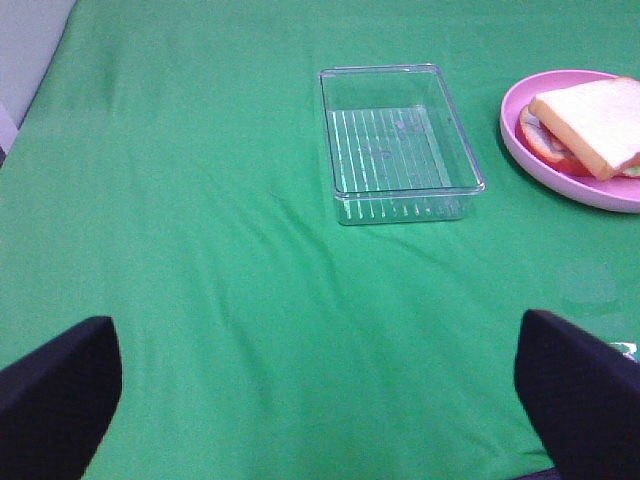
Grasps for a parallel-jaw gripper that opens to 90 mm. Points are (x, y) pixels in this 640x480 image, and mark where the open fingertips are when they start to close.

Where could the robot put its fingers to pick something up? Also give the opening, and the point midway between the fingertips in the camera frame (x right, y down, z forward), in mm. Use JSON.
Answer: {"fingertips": [[427, 141], [470, 137]], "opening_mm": 47, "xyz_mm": [137, -83, 518]}

